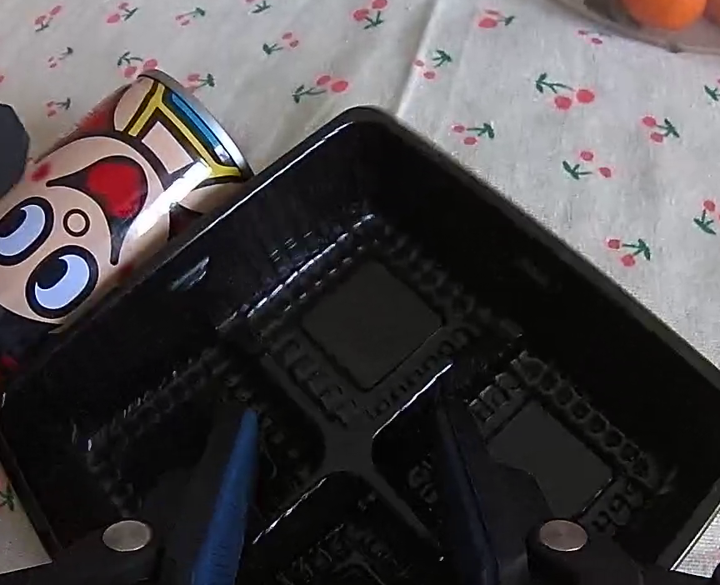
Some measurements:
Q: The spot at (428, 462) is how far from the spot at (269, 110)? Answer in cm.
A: 12 cm
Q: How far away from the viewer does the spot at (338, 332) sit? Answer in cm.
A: Roughly 14 cm.
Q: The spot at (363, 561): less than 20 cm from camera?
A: Yes
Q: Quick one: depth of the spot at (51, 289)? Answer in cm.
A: Maybe 11 cm.
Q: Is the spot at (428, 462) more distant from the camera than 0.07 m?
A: Yes
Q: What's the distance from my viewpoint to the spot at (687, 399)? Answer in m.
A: Somewhere near 0.10 m.
